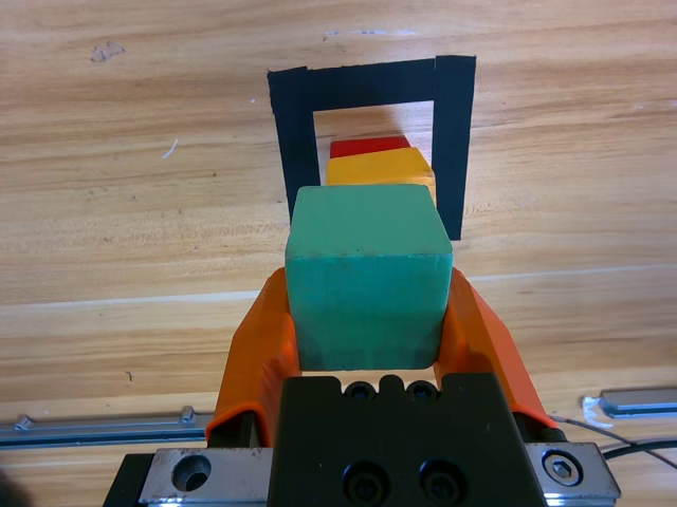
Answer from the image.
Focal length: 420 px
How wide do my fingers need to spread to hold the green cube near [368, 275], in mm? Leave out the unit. 40
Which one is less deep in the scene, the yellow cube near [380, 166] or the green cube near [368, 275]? green cube
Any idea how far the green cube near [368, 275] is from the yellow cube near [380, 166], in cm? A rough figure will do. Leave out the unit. 8
